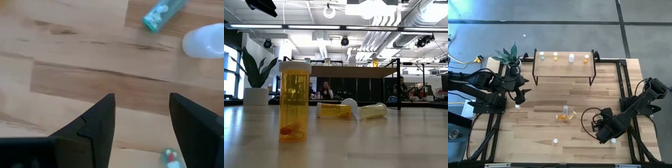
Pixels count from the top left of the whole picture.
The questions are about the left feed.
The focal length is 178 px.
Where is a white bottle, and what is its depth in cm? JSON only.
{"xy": [209, 40], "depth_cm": 15.9}
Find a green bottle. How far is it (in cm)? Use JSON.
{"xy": [169, 4], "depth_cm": 20.1}
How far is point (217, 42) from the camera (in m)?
0.16
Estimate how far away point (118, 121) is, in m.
0.23
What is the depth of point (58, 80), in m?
0.22
